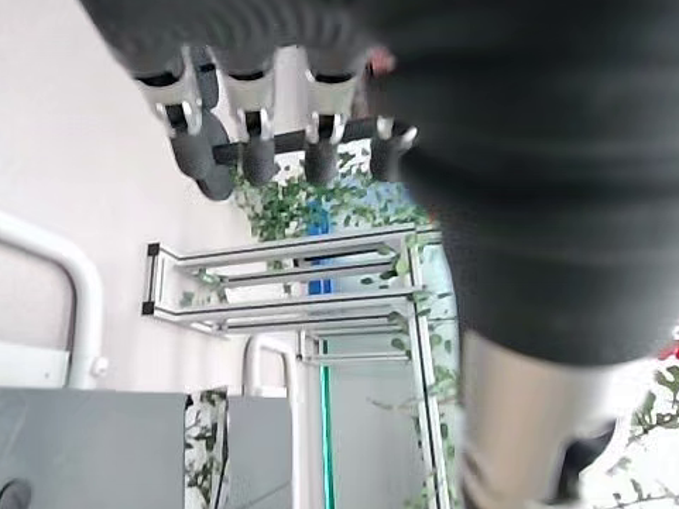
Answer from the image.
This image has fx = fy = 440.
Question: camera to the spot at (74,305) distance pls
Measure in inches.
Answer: Around 28 inches.

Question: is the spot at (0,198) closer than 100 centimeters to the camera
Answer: Yes.

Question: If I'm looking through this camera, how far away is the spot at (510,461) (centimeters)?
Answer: Around 8 centimeters.

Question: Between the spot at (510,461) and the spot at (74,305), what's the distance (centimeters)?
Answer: Around 80 centimeters.

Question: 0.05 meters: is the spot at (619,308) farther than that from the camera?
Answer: Yes.

